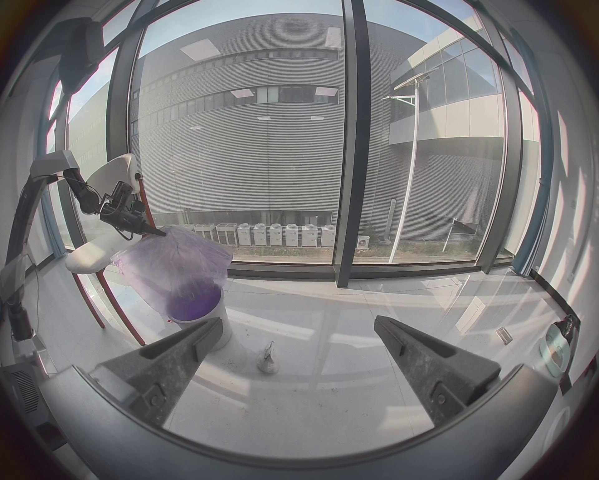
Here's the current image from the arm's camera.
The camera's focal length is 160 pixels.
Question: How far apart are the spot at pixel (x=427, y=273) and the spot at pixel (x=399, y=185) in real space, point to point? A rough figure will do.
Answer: Around 70 centimetres.

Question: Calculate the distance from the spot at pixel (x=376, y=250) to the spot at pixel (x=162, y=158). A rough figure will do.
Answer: It's about 147 centimetres.

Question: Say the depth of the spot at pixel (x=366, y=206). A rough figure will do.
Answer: 86 centimetres, roughly.

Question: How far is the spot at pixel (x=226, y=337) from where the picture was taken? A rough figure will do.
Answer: About 57 centimetres from the camera.

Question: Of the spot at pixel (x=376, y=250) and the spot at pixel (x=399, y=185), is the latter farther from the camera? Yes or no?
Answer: no

